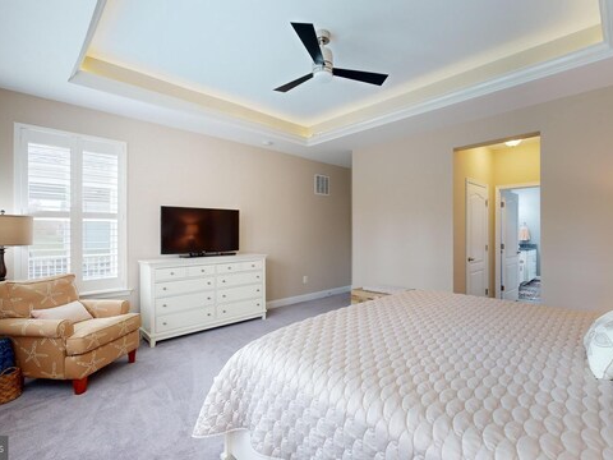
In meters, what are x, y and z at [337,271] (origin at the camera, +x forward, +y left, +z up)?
(6.43, -0.68, -0.84)

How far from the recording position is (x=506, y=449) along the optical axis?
0.81 meters

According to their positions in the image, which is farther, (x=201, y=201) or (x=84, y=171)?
(x=201, y=201)

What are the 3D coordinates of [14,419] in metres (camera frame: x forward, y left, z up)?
(2.38, 1.93, -1.27)

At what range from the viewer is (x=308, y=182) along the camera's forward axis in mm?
5888

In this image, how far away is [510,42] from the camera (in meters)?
2.62

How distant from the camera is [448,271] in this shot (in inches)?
156

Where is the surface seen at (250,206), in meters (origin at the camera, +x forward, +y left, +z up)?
(5.12, 0.83, 0.37)

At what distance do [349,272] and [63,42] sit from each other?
17.7 ft

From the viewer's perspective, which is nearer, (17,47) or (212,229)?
(17,47)

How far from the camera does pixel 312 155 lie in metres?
5.61

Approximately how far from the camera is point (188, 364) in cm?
319

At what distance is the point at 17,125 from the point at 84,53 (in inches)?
53.8

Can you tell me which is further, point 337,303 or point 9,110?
point 337,303

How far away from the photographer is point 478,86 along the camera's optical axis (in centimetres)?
297

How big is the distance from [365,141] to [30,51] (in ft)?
11.8

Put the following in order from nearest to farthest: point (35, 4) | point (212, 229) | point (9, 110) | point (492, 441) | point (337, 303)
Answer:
point (492, 441) → point (35, 4) → point (9, 110) → point (212, 229) → point (337, 303)

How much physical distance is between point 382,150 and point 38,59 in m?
3.81

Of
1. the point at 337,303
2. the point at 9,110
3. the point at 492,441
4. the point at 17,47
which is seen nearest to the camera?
the point at 492,441

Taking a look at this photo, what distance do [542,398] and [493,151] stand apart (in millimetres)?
4884

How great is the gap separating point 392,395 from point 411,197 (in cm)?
367

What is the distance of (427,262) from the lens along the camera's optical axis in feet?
13.8

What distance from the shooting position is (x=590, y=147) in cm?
280
